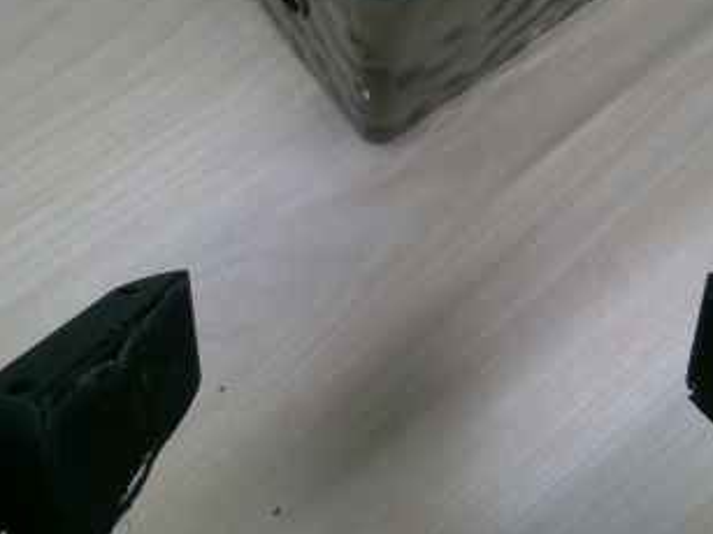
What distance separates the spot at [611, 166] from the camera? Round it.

17 centimeters

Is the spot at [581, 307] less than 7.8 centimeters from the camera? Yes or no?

No

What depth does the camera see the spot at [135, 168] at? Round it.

18 centimeters

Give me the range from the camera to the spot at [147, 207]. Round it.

18 centimeters

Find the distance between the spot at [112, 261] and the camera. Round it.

18 centimeters

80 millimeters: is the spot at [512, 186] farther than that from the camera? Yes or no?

Yes

